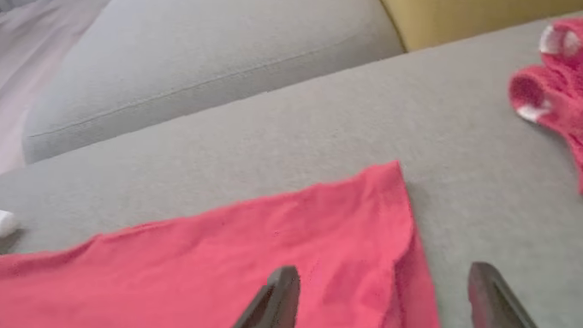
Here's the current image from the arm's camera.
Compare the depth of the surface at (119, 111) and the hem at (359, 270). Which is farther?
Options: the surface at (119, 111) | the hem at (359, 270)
the surface at (119, 111)

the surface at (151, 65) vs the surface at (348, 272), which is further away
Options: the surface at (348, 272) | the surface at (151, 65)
the surface at (151, 65)

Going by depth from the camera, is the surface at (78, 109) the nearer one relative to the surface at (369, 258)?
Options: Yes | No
No

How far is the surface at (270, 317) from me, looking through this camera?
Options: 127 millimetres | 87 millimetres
87 millimetres

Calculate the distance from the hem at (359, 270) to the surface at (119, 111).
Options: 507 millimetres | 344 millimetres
507 millimetres

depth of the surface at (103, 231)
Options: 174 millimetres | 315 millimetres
315 millimetres

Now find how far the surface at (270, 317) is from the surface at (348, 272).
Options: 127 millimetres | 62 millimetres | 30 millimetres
127 millimetres

